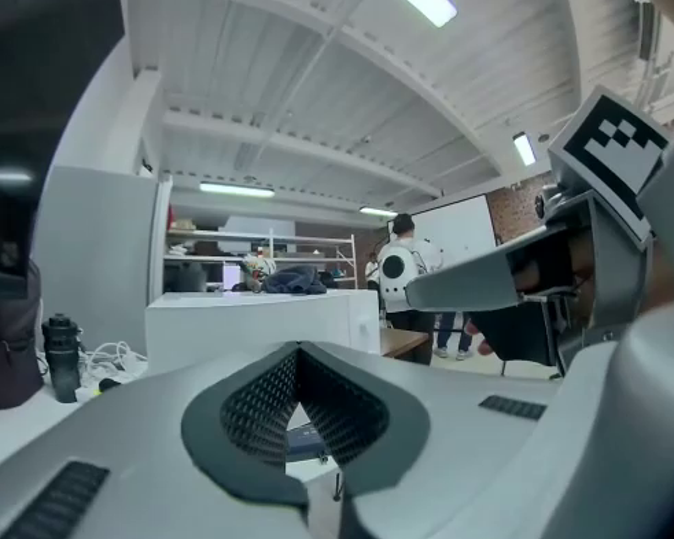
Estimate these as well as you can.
foreground pick, the cloth at pixel 294,284 vs the microwave at pixel 256,324	microwave
shallower of the point at 323,129 and the point at 323,248	point at 323,129
camera depth of the point at 354,214 (metres)	4.99
depth at the point at 324,277 (metres)	3.18
